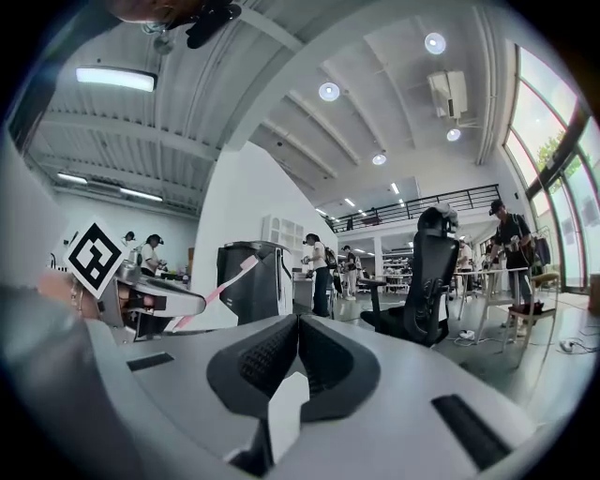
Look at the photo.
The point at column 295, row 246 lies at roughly 320cm from the camera.
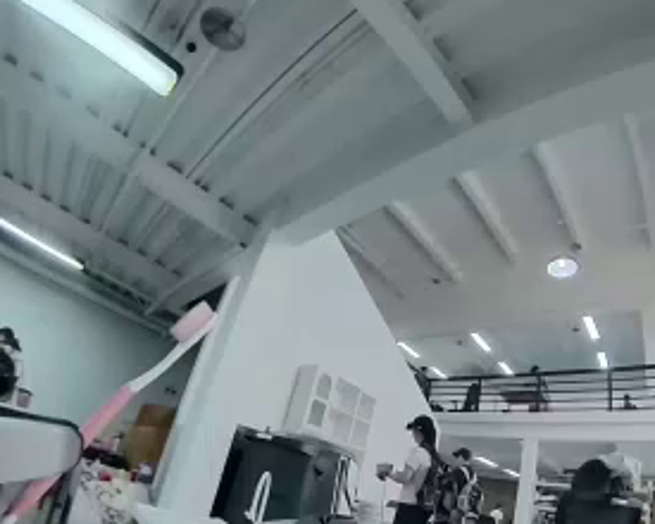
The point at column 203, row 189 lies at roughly 274cm from the camera.
